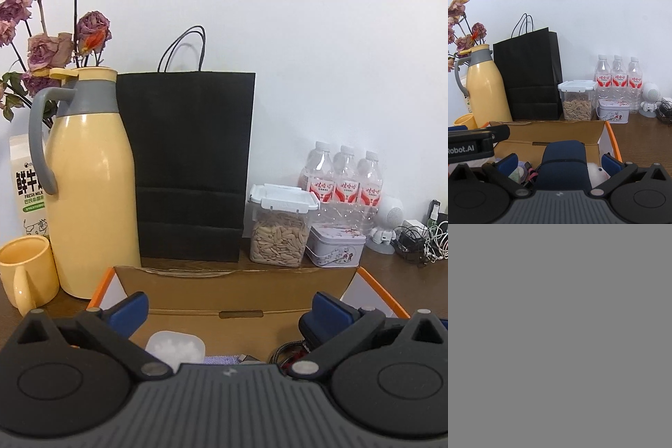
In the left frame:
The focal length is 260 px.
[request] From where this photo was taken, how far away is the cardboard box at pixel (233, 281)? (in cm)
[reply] 30 centimeters
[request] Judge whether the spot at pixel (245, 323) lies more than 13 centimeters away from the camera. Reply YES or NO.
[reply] YES
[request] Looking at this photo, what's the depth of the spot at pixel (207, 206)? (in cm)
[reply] 43 centimeters
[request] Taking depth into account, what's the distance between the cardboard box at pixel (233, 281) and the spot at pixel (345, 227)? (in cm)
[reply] 31 centimeters
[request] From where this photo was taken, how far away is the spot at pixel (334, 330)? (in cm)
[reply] 10 centimeters
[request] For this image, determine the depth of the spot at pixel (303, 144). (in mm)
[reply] 512 millimeters
